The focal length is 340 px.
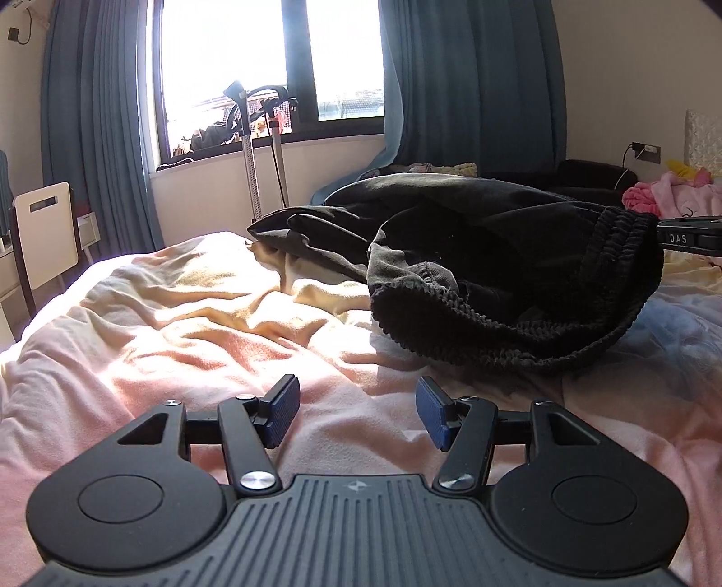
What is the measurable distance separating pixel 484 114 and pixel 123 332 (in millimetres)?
1843

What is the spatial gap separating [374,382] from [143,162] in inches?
65.94

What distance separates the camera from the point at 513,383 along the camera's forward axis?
22.3cm

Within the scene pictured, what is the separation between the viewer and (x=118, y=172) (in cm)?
127.7

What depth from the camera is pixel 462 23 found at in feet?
4.160

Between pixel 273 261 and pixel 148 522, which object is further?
pixel 273 261

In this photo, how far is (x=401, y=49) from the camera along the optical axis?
4.294 feet

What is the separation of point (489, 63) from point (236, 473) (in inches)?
79.38

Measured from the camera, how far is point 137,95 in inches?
45.96

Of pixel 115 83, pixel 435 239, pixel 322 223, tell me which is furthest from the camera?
pixel 115 83

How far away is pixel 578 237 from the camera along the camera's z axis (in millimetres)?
244

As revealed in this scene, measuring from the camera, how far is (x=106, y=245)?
55.00 inches

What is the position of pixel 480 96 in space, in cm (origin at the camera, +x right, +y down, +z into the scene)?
(65.3, -108.1, 146.6)

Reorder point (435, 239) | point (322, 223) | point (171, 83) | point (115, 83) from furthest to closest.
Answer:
point (171, 83) → point (115, 83) → point (322, 223) → point (435, 239)

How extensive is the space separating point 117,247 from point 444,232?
1.711 m

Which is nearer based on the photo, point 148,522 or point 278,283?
point 148,522

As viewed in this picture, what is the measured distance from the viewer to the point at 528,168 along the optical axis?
1689 mm

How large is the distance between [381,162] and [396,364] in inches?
55.99

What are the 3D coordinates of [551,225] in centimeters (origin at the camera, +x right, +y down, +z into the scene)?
(17.1, -6.7, 25.8)

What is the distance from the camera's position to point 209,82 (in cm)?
144.2

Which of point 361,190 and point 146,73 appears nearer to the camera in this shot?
point 361,190

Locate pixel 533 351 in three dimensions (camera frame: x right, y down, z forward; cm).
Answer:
(13.2, 3.8, 22.7)

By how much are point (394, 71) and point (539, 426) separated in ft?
5.510
